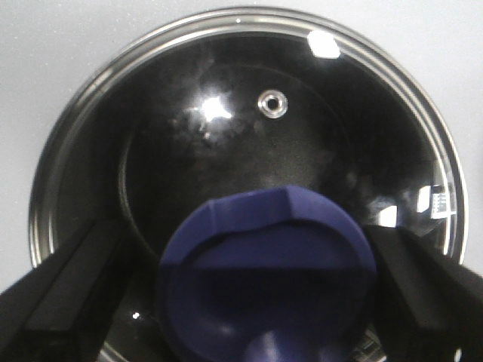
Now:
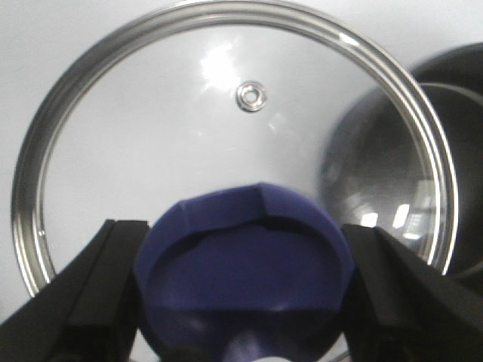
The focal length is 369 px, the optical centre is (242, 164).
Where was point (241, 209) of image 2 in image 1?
moved
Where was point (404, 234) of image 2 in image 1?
hidden
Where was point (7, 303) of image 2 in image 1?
out of view
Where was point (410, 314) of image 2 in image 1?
on the gripper
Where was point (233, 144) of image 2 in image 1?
[7, 177]
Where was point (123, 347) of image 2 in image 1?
on the gripper
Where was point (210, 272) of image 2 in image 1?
moved
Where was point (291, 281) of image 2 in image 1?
moved
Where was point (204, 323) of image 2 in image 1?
moved
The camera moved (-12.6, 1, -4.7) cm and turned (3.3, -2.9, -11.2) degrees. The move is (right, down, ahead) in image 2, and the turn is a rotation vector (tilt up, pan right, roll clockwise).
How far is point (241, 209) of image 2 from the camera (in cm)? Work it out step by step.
Same point in image 1: it moved, so can't triangulate
Depth ≈ 8.7 cm
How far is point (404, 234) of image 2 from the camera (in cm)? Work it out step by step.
Same point in image 1: hidden, so can't triangulate
Depth ≈ 28.0 cm
